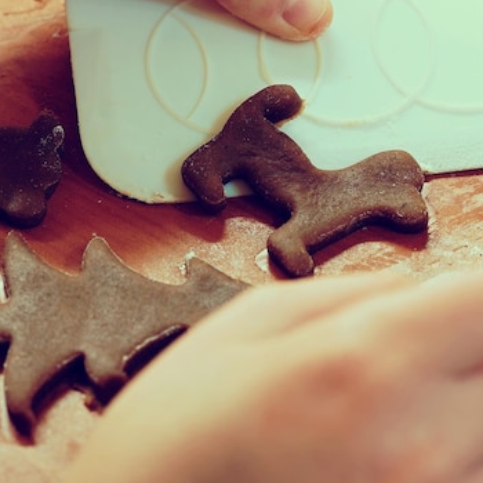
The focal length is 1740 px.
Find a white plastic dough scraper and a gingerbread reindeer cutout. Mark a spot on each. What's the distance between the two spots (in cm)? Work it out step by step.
White plastic dough scraper: at (381, 58), depth ≈ 45.8 cm
Gingerbread reindeer cutout: at (304, 182), depth ≈ 43.4 cm
Offset in the image plane ≈ 3.9 cm
Depth offset = 45.8 - 43.4 = 2.4 cm
Total distance = √(offset in the image plane² + depth offset²) = √(3.9² + 2.4²) = 4.6 cm
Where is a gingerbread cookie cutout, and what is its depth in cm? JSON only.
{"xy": [87, 322], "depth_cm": 40.3}
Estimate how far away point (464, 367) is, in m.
0.327
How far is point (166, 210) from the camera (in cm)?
44.0
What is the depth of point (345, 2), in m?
0.466
